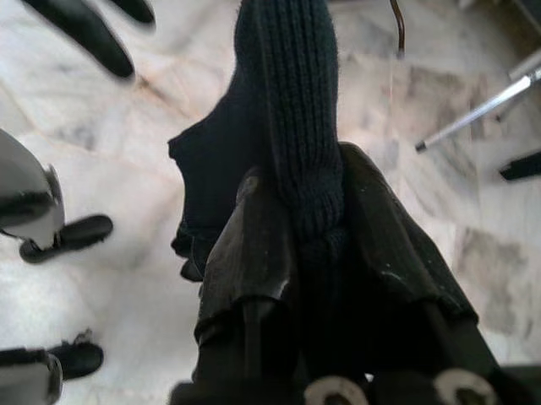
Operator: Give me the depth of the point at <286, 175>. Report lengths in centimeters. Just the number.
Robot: 6.8
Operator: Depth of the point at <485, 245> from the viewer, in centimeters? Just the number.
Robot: 105.6
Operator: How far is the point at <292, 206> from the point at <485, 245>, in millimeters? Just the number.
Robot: 1197
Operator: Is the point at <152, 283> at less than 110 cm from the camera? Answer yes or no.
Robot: yes
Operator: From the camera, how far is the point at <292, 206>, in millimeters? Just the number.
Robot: 68
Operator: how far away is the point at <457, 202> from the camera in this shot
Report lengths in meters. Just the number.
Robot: 1.084
